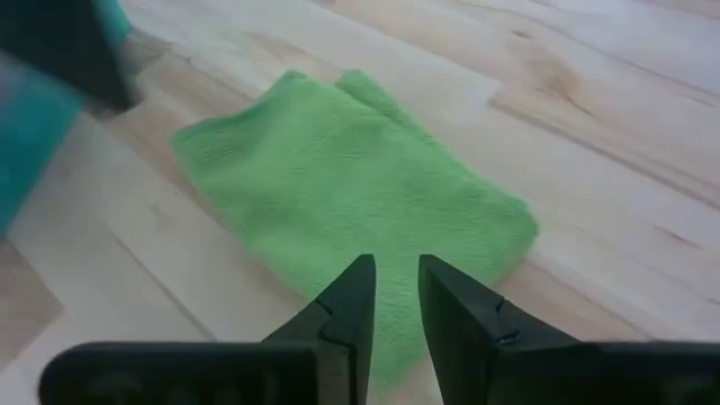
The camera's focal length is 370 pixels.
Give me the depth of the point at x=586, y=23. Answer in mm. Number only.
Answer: 250
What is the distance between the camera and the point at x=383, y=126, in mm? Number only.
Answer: 201
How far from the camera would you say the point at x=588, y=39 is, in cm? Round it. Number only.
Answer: 24
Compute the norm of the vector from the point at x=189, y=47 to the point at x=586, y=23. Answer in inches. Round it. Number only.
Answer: 12
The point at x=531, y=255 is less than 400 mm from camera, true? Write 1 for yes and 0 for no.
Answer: 1
